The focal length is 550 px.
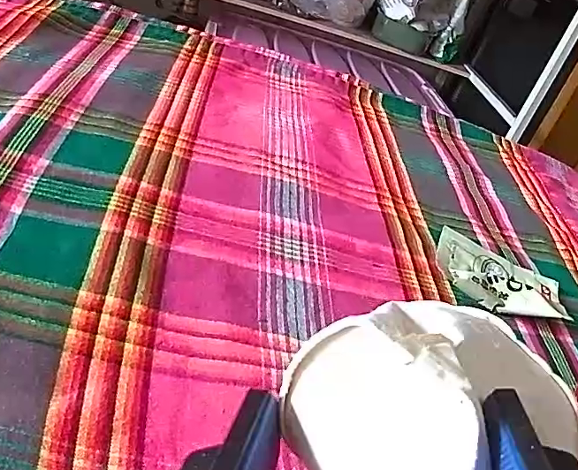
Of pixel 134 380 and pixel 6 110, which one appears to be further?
pixel 6 110

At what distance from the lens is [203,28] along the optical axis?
1099mm

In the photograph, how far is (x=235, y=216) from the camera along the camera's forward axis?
10.17 inches

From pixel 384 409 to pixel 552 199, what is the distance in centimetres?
38.4

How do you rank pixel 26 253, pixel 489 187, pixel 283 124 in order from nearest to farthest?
pixel 26 253, pixel 283 124, pixel 489 187

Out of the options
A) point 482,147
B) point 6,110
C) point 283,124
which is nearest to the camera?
point 6,110

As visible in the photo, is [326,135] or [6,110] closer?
[6,110]

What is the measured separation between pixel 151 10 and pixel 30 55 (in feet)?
2.944

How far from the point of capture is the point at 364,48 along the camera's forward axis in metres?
1.190

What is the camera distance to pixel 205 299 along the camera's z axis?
0.688ft

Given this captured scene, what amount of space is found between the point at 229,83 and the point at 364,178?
0.127m

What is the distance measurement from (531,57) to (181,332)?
1.201 meters

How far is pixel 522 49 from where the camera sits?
3.775ft

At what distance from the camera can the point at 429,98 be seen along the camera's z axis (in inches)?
45.43

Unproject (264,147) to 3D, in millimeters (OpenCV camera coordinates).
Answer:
(-15, -51, 318)

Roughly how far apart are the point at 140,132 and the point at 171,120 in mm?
26

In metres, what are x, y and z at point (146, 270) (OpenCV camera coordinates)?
(-0.057, 0.014, 0.211)

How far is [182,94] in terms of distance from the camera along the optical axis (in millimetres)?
342

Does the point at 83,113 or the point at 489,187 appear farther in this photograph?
the point at 489,187

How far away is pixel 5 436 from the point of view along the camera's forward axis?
136mm

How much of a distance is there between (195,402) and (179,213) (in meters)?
0.101

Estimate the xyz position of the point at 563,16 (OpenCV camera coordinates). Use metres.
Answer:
(0.646, -0.548, 1.127)

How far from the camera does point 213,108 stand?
0.340m
